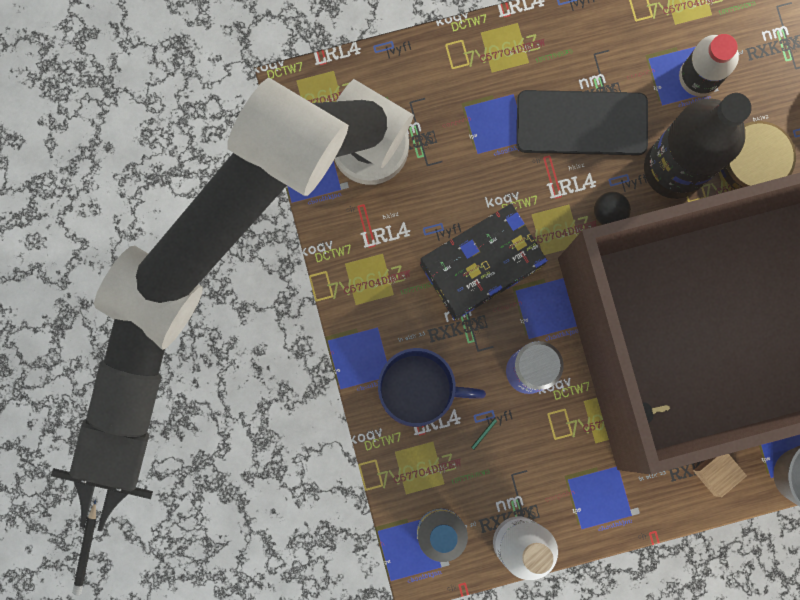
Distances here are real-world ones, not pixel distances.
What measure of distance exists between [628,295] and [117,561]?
1044 millimetres

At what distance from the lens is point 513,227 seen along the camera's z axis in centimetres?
158.9

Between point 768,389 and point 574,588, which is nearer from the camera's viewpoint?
point 768,389

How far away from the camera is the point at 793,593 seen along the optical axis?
88.45 inches

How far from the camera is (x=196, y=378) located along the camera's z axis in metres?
2.28

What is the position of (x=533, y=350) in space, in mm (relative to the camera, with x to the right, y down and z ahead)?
(145, 55, 1505)

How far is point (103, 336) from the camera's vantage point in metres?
2.29

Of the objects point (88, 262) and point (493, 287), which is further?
point (88, 262)

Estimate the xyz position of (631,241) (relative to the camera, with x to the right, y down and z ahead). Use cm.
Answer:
(26.3, -6.6, 157.0)

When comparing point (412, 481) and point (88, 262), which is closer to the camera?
point (412, 481)

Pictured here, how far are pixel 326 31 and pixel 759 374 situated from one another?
3.435 feet

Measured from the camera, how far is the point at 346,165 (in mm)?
1626

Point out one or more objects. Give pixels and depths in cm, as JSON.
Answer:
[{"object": "block", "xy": [720, 474], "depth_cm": 158.7}, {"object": "can", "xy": [534, 367], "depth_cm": 150.3}]

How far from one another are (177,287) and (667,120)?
0.69 meters

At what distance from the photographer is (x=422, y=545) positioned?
1532 millimetres

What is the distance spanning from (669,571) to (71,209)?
115.4cm

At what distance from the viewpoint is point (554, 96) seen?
166.2cm

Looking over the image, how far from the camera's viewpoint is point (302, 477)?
7.429 ft
